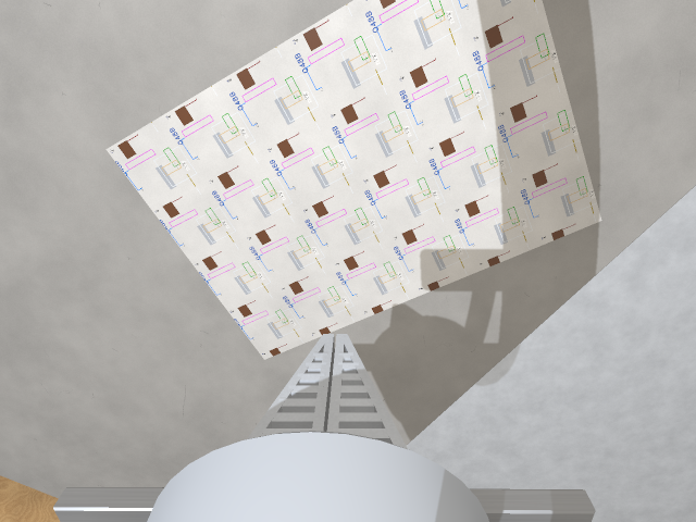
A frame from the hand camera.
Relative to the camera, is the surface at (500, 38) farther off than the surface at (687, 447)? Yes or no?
no
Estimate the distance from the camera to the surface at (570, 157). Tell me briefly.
About 0.296 meters from the camera.
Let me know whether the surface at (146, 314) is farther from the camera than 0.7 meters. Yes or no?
no
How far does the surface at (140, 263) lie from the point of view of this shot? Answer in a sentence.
The surface at (140, 263) sits about 0.342 meters away.
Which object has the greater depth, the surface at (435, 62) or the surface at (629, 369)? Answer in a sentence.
The surface at (629, 369) is further away.
